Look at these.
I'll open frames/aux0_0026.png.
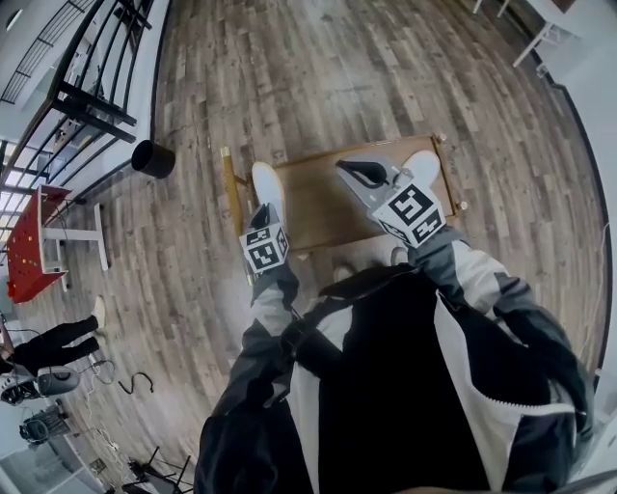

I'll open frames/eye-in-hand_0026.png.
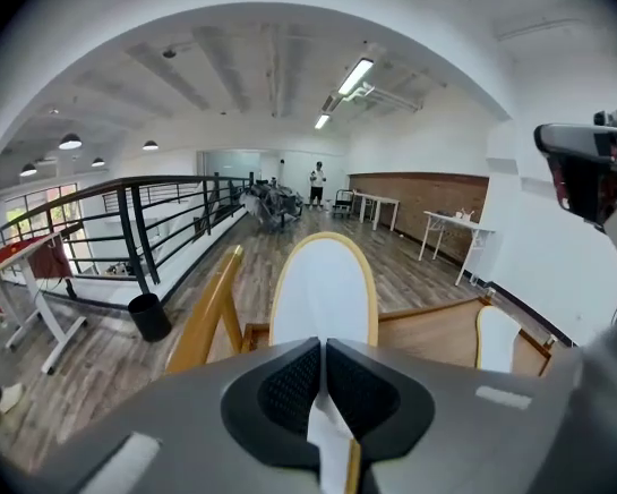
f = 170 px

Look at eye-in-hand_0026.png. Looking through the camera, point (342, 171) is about 5.9 m away.
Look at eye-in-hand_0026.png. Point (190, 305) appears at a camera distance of 1.2 m.
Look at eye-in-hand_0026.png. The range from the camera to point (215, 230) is 2.8 m.
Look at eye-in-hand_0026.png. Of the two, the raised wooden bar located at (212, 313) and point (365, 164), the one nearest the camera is the raised wooden bar located at (212, 313).
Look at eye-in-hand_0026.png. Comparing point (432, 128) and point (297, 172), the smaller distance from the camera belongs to point (432, 128).
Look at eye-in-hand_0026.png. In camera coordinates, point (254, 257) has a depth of 2.1 m.
